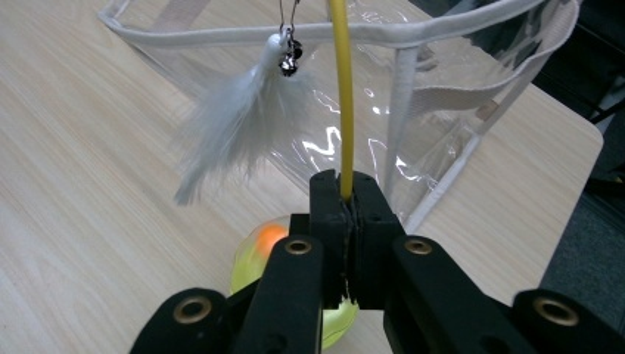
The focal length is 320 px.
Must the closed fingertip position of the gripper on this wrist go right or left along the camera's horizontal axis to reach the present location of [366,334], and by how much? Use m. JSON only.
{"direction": "right", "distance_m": 0.037}

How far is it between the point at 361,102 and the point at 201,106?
7.06 inches

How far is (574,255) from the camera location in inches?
40.16

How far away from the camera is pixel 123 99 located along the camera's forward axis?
0.33 m

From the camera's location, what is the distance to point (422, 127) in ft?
1.21

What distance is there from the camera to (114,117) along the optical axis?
0.32 meters

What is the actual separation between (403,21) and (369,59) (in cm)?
10.2

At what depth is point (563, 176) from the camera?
369mm

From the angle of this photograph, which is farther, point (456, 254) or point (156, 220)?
point (456, 254)

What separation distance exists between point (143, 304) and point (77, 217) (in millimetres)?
99

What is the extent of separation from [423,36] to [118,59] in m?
0.34

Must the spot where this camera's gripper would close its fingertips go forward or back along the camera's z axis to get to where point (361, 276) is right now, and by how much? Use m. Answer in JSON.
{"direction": "back", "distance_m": 0.032}

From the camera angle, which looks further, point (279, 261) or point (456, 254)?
point (456, 254)

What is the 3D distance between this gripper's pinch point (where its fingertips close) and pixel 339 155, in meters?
0.23

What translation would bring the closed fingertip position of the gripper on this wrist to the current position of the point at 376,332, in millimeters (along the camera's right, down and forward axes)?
(46, 125, 156)

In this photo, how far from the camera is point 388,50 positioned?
418mm

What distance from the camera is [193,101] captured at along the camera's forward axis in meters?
0.34

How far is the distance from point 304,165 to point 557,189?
0.29 meters

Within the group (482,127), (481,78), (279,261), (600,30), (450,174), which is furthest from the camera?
(600,30)

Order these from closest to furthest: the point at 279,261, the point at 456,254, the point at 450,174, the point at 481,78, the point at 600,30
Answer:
the point at 279,261 < the point at 456,254 < the point at 450,174 < the point at 481,78 < the point at 600,30

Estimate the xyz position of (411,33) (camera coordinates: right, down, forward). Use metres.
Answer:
(0.045, -0.065, 0.144)

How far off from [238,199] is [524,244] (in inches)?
11.41

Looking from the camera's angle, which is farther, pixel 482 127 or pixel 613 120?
pixel 613 120

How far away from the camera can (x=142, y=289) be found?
0.848 feet

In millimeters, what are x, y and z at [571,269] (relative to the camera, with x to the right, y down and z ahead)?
(815, 291, 999)

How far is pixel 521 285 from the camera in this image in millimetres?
304

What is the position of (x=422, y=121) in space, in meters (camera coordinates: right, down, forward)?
(0.129, -0.064, 0.374)
